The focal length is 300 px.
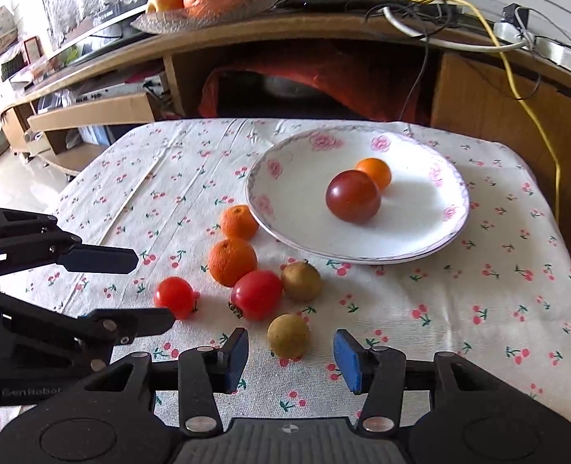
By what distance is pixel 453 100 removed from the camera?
0.304 meters

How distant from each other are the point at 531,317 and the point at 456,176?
0.423 feet

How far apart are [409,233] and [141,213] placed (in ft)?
0.797

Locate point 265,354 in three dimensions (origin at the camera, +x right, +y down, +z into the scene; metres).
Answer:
(-0.012, 0.073, 0.170)

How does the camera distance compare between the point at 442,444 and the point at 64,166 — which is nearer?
the point at 442,444

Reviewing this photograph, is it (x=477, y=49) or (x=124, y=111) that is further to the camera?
(x=124, y=111)

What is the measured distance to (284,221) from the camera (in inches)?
9.20

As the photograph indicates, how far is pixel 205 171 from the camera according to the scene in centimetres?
31.1

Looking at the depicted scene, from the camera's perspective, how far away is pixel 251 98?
1.591 ft

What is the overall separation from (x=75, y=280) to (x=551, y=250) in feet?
1.391

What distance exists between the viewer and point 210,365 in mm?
87

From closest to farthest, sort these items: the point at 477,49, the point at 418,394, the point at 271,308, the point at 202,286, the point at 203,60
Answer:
the point at 418,394
the point at 271,308
the point at 202,286
the point at 477,49
the point at 203,60

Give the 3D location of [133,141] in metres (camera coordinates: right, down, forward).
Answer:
(-0.219, -0.136, 0.386)

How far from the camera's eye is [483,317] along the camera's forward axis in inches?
6.48

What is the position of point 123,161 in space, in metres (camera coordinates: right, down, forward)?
(-0.213, -0.098, 0.350)

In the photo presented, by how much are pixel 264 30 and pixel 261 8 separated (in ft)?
0.249

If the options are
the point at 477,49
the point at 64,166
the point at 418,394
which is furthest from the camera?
the point at 64,166

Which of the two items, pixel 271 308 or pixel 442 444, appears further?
pixel 271 308

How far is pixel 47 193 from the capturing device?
3.327 feet

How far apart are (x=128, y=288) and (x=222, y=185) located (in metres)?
0.135

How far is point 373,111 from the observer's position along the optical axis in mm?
407

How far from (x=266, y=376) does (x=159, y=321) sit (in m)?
0.069

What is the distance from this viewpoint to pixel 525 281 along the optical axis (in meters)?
0.177
